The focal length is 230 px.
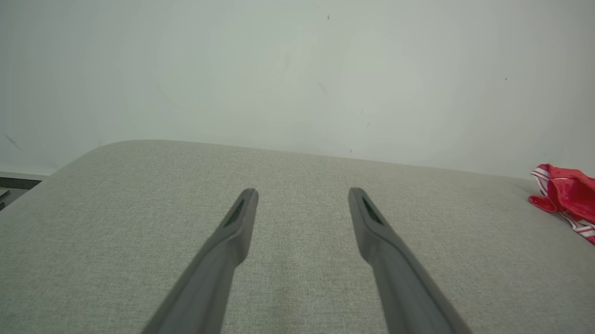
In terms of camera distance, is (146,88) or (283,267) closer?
(283,267)

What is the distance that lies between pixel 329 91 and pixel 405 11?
219 millimetres

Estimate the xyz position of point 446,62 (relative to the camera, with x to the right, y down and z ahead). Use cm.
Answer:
(33.9, -21.9, 49.5)

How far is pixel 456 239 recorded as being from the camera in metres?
0.234

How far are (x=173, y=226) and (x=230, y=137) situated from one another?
403 millimetres

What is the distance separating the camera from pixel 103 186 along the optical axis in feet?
0.843

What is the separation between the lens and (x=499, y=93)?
20.52 inches

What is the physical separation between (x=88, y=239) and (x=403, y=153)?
2.063 ft

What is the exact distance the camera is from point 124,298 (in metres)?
0.158

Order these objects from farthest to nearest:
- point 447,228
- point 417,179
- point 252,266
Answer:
point 417,179 > point 447,228 > point 252,266

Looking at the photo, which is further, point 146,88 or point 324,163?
point 146,88

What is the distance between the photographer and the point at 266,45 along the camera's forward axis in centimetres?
49.7

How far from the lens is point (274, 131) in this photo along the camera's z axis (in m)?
0.585

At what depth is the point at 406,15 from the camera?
18.00 inches

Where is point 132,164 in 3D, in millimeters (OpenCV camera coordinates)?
(-219, 7, 298)

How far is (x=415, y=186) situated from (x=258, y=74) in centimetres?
40.8

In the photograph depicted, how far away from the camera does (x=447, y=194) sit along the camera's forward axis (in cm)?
30.9

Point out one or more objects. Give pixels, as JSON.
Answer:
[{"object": "garment", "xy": [565, 196]}]
